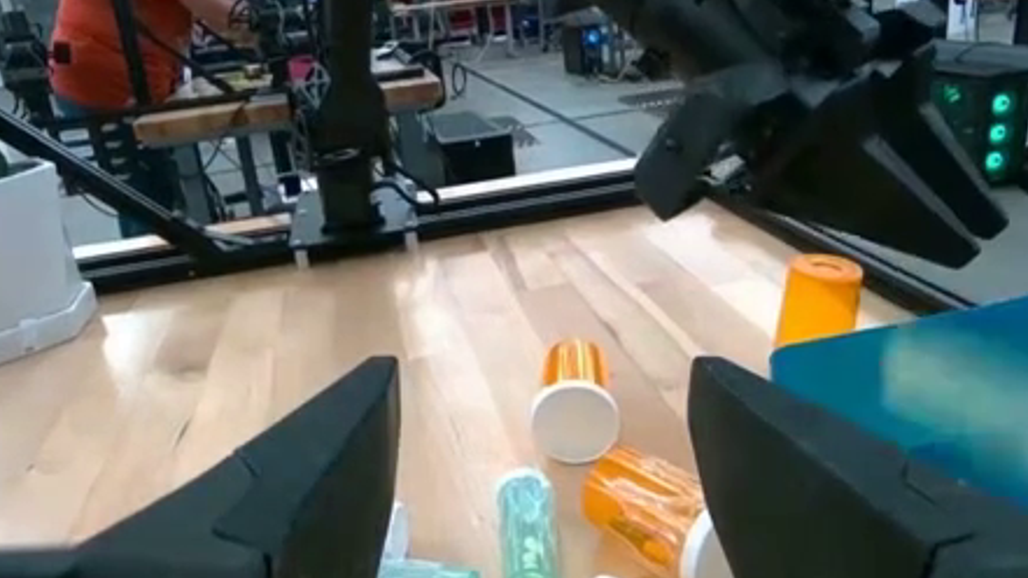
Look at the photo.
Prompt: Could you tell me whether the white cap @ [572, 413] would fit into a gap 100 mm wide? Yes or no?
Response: Yes

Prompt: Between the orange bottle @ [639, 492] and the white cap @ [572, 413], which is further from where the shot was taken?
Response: The white cap

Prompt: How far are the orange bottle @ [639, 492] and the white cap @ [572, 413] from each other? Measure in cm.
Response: Approximately 7.7 cm

